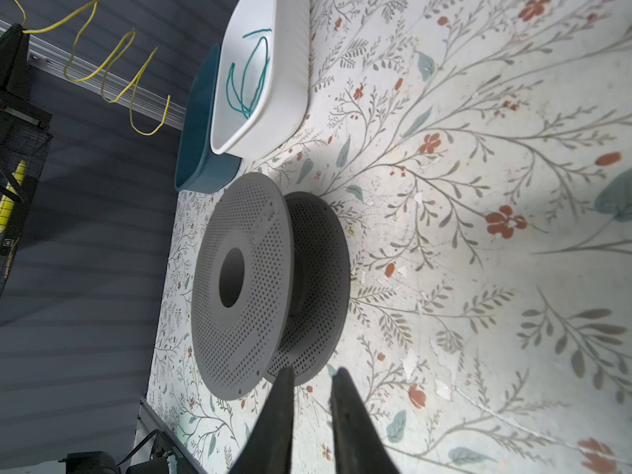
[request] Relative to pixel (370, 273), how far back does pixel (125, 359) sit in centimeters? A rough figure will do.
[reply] 43 centimeters
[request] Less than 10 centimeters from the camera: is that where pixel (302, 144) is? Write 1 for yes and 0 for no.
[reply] 0
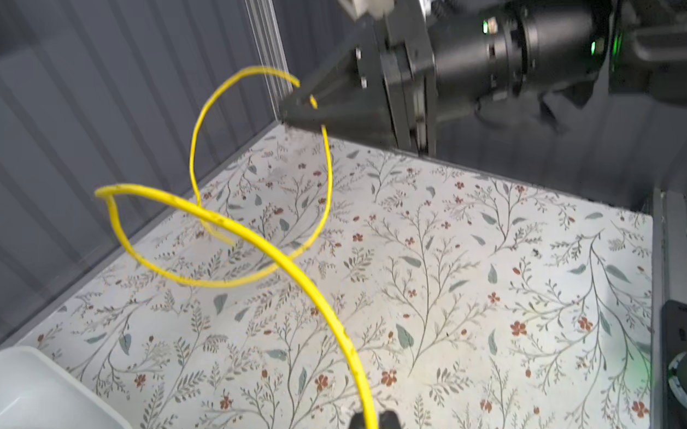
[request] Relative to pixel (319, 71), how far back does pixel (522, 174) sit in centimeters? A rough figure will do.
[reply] 40 centimeters
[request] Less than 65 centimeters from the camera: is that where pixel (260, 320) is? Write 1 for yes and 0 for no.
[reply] 1
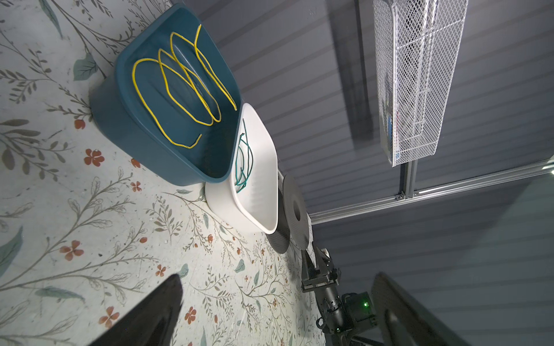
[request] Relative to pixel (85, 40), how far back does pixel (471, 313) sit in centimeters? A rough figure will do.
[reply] 41 centimeters
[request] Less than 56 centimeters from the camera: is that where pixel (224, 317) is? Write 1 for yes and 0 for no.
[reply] 1
